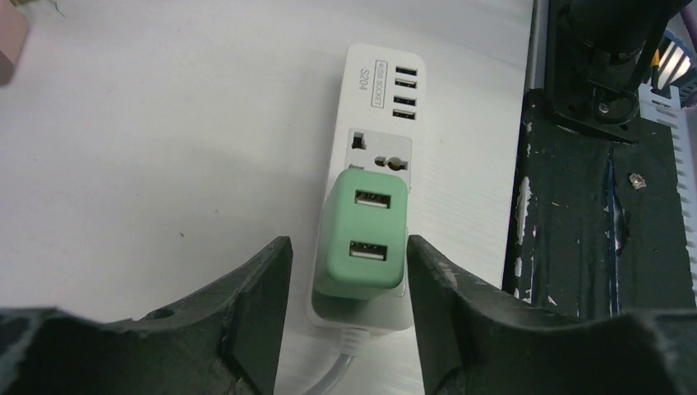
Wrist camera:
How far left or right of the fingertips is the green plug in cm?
0.4 centimeters to the right
